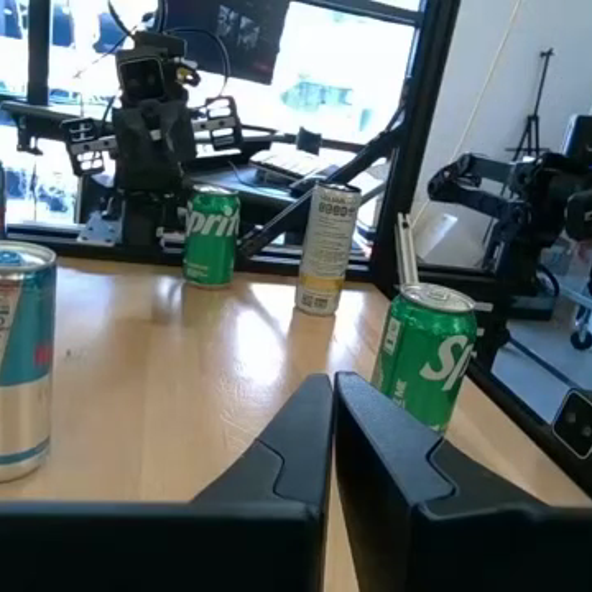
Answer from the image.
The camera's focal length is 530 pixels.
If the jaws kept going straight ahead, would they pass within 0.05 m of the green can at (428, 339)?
No.

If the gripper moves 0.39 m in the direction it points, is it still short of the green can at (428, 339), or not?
No.

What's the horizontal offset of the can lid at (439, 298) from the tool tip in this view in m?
0.104 m right.

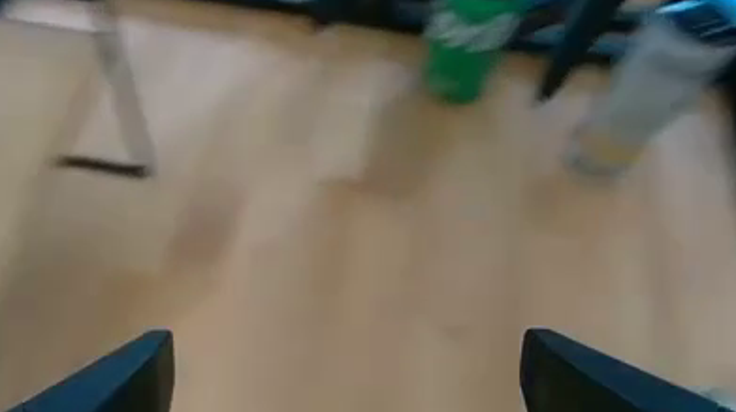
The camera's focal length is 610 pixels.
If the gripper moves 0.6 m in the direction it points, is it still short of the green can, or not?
No.

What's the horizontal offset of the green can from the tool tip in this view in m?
0.140 m right.

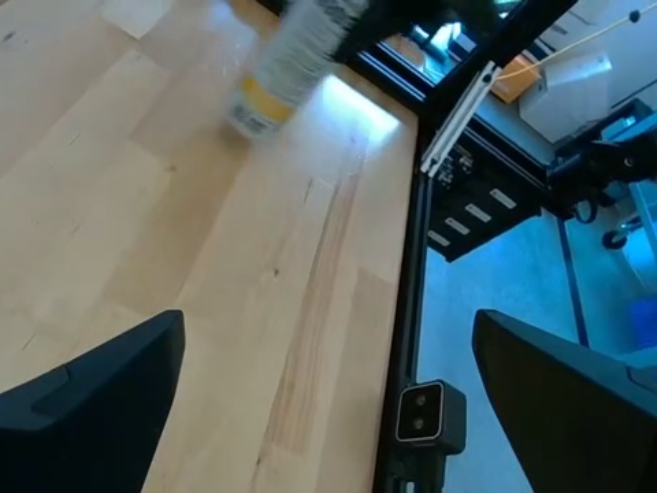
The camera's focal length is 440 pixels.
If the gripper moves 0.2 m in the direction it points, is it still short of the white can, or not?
Yes.

